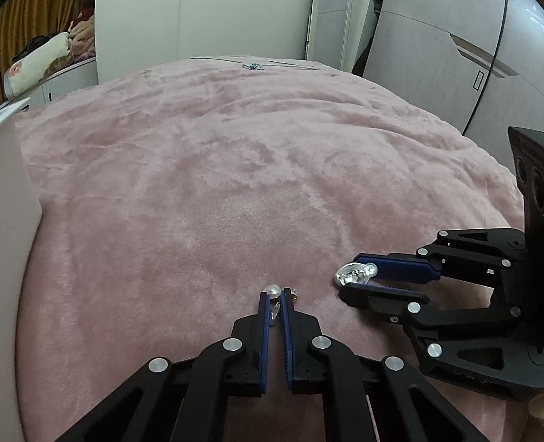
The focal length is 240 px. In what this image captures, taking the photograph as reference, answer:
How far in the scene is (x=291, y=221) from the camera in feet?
0.545

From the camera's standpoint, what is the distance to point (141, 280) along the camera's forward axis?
0.116m

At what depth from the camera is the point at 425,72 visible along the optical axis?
3.607ft

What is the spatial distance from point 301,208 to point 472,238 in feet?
0.442

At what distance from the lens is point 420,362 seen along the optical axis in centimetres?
8.0

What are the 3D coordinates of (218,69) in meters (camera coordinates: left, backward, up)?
(0.108, -0.405, 0.314)

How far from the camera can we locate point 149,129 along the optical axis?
0.231 meters

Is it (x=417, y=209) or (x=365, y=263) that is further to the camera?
(x=417, y=209)

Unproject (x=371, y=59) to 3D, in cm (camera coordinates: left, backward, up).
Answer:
(-76.0, -140.1, 127.1)

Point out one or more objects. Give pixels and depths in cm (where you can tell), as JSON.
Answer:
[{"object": "pearl earring", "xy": [272, 289], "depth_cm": 12.5}, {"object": "thin chain", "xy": [254, 65]}, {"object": "pink plush blanket", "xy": [248, 185], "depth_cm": 18.5}]

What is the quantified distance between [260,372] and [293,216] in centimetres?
11.8

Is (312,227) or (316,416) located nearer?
(316,416)

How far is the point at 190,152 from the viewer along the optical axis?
8.13 inches

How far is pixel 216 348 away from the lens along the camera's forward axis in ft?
0.238

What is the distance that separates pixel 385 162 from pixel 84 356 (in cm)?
31.8

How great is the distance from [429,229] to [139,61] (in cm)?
119.1

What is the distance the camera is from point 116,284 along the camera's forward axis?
4.33 inches

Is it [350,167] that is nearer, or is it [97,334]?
[97,334]
